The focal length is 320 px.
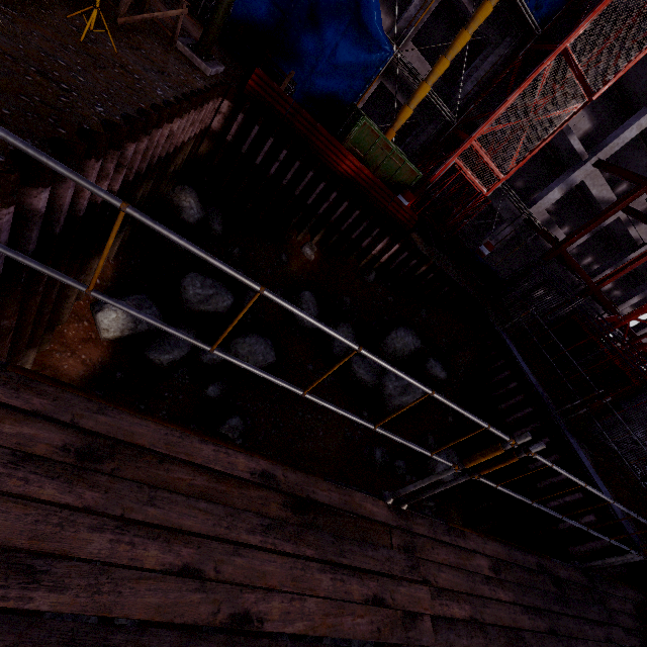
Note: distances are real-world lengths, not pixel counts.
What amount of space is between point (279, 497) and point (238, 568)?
1.73 feet

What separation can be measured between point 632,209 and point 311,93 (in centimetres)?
1920

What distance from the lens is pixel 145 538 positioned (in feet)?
5.53

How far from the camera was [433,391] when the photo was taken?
2.00 m

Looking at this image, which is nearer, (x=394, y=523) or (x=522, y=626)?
(x=394, y=523)

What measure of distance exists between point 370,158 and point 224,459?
1348 cm

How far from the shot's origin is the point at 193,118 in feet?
24.3

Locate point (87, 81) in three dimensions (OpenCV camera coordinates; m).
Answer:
(-3.07, -3.15, 4.21)

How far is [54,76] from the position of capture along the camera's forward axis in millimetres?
3773

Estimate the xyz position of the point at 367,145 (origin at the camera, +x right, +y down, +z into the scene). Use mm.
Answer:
(1722, -6985, 12664)

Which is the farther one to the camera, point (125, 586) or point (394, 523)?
point (394, 523)

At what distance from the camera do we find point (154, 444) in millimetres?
1997

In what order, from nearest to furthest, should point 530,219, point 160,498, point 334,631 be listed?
point 160,498 → point 334,631 → point 530,219

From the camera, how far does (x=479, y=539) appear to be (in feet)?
11.6

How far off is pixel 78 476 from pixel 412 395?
9.36 meters

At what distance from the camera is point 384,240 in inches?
464

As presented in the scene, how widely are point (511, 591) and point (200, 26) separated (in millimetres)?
16057

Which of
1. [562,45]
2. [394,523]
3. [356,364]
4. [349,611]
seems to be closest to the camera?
[349,611]

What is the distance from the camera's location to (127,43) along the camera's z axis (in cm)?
599

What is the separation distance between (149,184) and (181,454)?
678 centimetres

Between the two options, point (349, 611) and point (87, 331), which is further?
point (87, 331)

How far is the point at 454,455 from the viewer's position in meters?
10.1

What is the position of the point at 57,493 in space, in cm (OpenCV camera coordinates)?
(-130, 83, 158)
